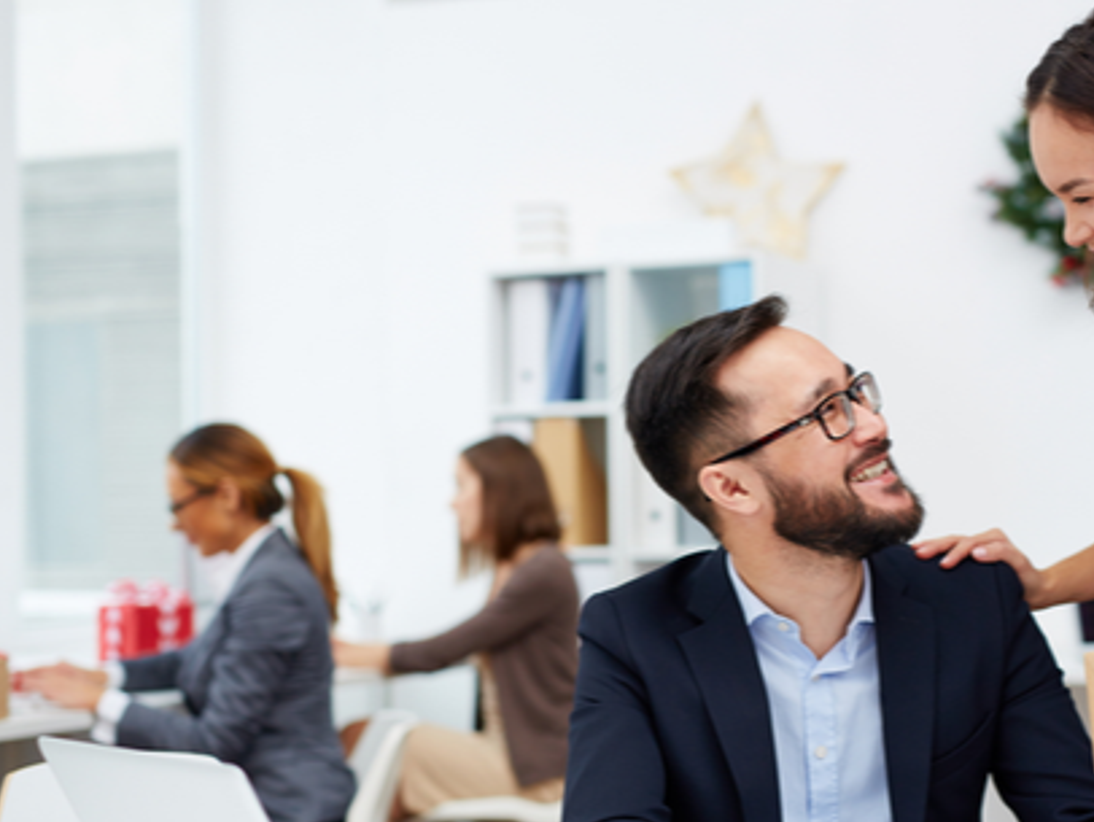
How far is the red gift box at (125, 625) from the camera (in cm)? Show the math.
Endpoints: (127, 578), (127, 658)
True size ≈ 19.3 cm
Size in the image = 658 - 578 = 80 px
Focal length ≈ 1510 px
Distance = focal length * true size / size in the image = 1510 * 19.3 / 80 = 364.3 cm
